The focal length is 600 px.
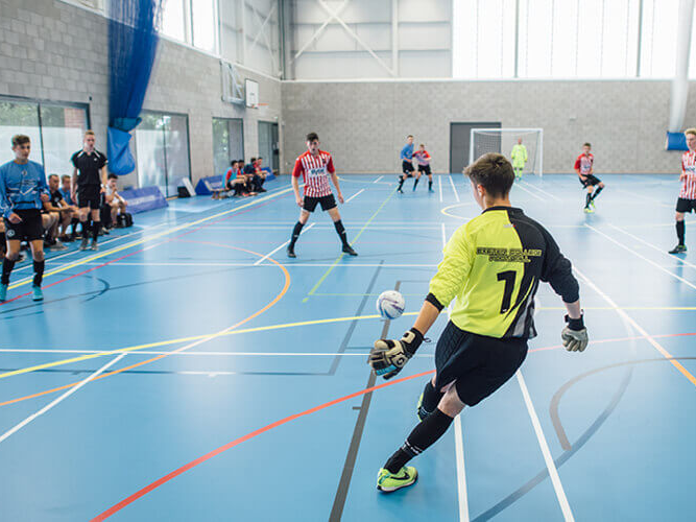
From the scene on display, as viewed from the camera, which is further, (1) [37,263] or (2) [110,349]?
(1) [37,263]

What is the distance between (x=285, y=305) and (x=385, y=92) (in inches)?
1058

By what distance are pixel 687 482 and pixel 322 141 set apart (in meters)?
31.5

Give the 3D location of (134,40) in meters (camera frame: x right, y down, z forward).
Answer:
(-5.79, -6.03, 17.11)

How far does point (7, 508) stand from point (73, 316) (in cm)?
411

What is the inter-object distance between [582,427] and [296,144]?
31.5 metres

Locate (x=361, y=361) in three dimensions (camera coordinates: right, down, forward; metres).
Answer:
(0.13, 0.93, 5.56)

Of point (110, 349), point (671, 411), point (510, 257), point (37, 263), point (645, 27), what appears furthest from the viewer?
point (645, 27)

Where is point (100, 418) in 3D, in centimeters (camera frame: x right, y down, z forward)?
(-179, 115, 459)

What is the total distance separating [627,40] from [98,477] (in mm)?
33649

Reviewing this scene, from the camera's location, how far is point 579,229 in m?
12.9

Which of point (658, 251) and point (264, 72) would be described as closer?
point (658, 251)

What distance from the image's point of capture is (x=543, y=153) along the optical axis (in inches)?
1273

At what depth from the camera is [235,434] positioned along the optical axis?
4.23 meters

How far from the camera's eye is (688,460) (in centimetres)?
357

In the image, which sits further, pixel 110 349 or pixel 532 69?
pixel 532 69

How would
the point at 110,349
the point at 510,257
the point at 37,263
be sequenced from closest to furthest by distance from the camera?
the point at 510,257 → the point at 110,349 → the point at 37,263

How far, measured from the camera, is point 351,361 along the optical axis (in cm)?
555

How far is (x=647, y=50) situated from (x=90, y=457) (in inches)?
1330

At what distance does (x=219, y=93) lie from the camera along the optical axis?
24.5m

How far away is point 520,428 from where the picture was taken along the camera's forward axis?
4094mm

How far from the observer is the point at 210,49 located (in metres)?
24.4

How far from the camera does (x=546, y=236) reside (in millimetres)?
2916
